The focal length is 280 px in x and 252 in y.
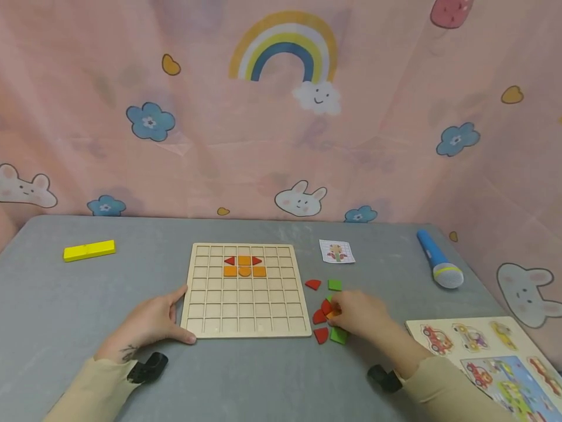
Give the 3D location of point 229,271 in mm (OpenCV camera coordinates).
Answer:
(-105, 137, 567)

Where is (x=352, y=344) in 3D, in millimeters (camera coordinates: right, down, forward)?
(119, 248, 487)

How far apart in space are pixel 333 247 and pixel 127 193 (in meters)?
0.49

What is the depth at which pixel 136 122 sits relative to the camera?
1.633 ft

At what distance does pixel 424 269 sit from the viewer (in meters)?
0.66

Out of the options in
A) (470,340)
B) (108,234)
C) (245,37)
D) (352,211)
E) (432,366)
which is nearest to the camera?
(432,366)

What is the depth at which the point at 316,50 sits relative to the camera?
0.47 meters

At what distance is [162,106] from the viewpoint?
1.591 ft

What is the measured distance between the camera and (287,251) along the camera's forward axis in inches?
25.05

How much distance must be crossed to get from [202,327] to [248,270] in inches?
5.89

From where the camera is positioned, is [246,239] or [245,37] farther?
[246,239]

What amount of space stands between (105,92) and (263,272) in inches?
18.21

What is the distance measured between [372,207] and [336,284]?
263 mm

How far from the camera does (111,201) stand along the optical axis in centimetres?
62.8

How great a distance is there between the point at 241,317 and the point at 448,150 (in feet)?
1.87

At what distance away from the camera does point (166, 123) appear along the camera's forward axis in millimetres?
506

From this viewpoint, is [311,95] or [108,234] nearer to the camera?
[311,95]

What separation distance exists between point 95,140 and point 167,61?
0.22 m

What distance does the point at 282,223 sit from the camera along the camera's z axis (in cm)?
71.7

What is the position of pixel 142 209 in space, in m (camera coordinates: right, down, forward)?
(-0.331, -0.003, 0.650)

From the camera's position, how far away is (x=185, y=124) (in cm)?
51.7

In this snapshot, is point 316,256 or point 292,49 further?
point 316,256

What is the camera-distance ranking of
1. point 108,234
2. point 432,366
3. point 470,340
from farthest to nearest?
point 108,234 > point 470,340 > point 432,366
